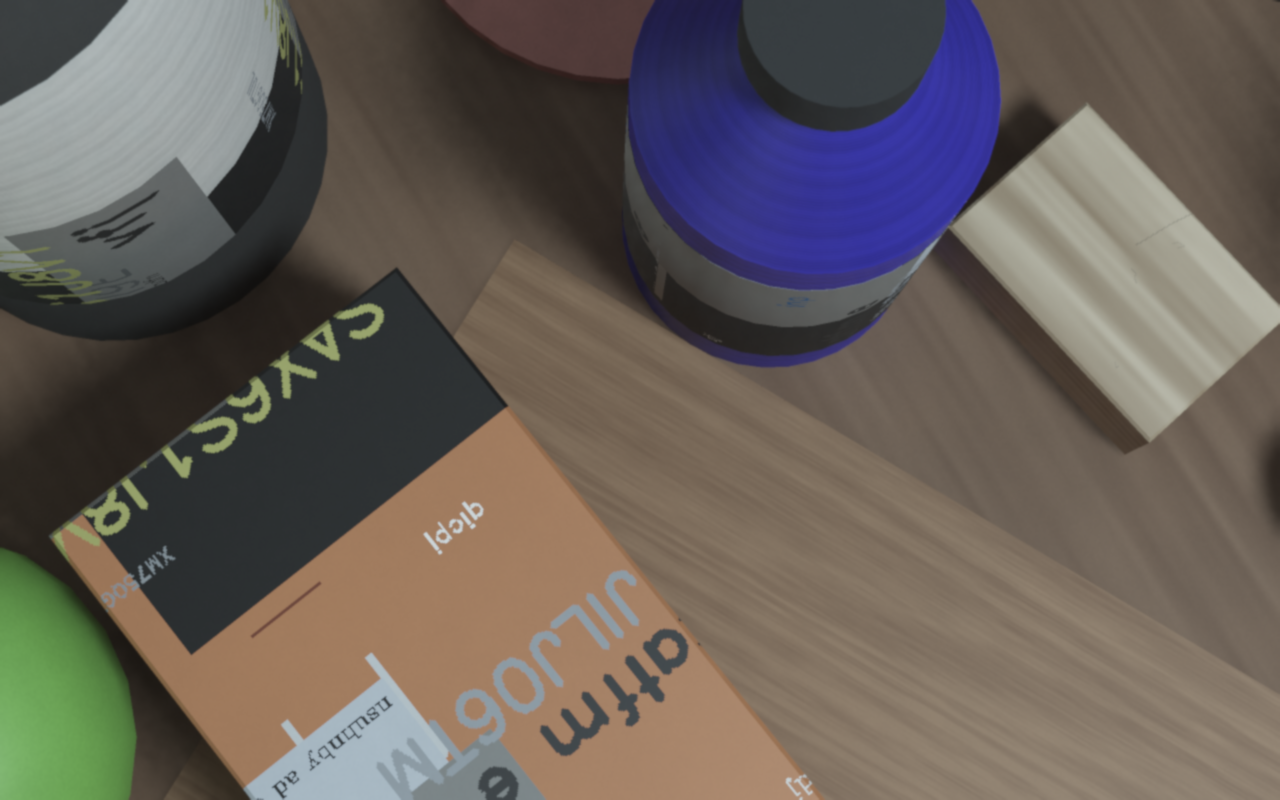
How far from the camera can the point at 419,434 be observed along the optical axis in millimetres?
369

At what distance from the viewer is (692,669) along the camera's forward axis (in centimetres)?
36.4

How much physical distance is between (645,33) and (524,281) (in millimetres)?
102

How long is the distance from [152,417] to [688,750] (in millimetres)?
143

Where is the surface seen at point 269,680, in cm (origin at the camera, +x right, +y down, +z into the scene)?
(-6.4, 4.9, 36.2)

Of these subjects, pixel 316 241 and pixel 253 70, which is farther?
pixel 316 241

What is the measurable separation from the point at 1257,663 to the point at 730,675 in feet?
0.357

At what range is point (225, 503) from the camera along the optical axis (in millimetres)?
366

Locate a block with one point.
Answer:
[1108,280]

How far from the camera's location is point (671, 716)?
0.363m

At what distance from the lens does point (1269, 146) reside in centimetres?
44.7

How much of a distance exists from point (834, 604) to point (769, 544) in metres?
0.018

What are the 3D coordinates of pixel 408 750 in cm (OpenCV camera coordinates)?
(-4.0, 6.1, 36.1)

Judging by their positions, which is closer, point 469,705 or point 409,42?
point 469,705

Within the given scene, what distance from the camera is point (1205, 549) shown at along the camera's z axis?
43.4cm

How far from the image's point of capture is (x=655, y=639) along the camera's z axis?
0.364m

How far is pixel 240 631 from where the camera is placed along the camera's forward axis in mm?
363
